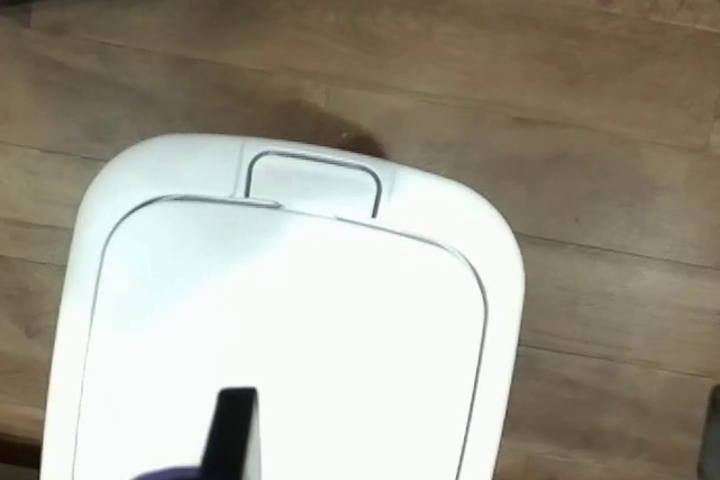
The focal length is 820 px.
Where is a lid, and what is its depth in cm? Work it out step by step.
Pixel: (315, 308)
Opposite edges: (88, 343), (467, 424)
Size in pixels = √((467 − 88)² + (424 − 343)²) = 388 px
Real size ≈ 25.8 cm
Distance from the camera = focal length × real size / size in pixels = 820 × 25.8 / 388 = 54.5 cm
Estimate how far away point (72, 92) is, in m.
1.057
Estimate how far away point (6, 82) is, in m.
1.057
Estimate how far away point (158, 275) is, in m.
0.536
